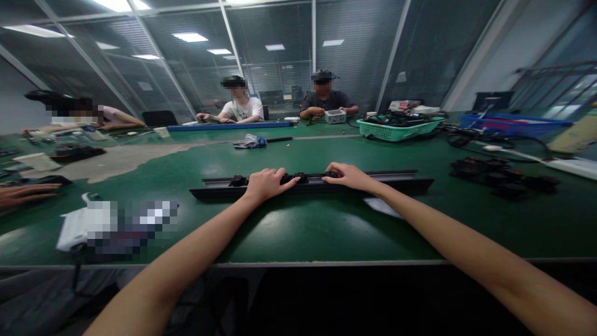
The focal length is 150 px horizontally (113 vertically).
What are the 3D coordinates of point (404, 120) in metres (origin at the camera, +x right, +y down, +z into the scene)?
(0.627, -0.425, 0.881)

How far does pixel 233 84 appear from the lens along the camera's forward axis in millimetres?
1410

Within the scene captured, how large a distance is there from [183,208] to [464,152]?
1.04 m

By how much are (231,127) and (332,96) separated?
110.2 cm

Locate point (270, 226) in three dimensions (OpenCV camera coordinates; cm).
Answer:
(-6.2, 14.8, 30.3)

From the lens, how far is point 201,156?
0.70 meters

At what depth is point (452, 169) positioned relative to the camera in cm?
46.7

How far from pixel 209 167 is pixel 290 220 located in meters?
0.47

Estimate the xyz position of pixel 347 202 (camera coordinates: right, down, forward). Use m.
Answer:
(0.112, 0.094, 0.351)

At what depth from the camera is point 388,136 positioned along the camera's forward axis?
733mm

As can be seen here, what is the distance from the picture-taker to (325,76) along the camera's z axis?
1.33 metres

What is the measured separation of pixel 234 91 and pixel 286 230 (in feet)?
6.30

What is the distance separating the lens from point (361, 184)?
319 millimetres

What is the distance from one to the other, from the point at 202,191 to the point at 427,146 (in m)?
0.94

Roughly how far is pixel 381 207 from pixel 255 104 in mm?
1789

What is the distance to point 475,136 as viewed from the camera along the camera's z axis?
0.70 meters

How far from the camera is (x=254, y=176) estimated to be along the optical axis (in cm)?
34.8

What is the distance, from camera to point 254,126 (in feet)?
4.16
